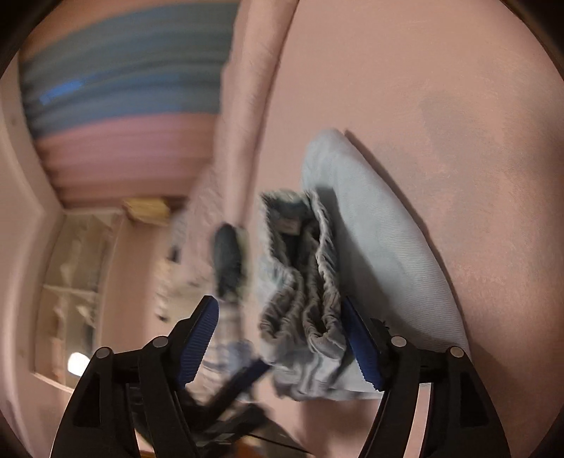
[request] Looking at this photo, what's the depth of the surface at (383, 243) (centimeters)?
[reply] 10.5 centimeters
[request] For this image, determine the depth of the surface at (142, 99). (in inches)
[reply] 34.6 inches
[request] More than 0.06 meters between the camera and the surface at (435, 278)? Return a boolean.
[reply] true
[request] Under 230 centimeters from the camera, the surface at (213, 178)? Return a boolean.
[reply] true
